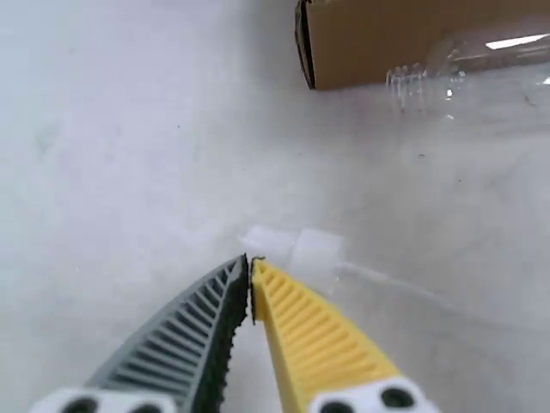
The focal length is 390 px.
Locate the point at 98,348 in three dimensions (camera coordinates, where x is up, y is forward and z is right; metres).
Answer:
(-0.058, 0.162, -0.074)

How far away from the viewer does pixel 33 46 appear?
0.26 meters

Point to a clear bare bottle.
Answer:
[464, 73]

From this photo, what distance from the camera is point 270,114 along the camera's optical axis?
20.0 centimetres

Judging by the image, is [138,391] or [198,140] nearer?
[138,391]

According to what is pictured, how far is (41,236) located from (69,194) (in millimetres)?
24

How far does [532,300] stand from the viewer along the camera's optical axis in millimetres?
142

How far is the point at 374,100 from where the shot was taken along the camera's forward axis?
0.631 feet

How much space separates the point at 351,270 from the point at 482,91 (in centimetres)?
10.8

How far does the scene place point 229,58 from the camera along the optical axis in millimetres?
223

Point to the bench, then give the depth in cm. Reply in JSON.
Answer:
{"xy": [112, 130], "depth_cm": 21.4}

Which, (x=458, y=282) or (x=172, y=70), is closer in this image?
(x=458, y=282)

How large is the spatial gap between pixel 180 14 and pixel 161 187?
0.13m

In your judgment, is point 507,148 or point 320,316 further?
point 507,148

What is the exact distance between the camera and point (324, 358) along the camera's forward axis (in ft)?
0.30

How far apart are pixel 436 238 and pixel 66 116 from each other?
208mm

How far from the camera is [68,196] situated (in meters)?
0.20

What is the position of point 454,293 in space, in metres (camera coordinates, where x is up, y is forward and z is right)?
(-0.032, 0.148, 0.067)

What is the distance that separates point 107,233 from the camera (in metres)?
0.19
